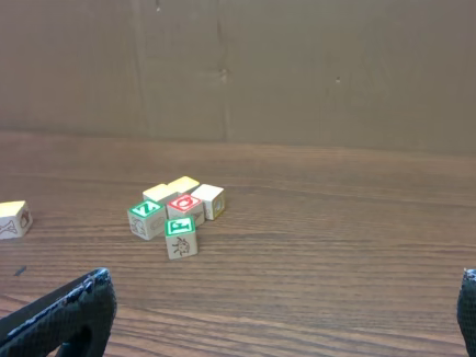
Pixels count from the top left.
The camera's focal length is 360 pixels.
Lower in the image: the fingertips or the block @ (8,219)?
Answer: the fingertips
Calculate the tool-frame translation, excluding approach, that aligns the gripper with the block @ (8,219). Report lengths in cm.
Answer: left by 30.7 and down by 15.2
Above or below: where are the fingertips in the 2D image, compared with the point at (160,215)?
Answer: below
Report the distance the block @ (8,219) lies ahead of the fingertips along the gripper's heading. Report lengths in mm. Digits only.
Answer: 252
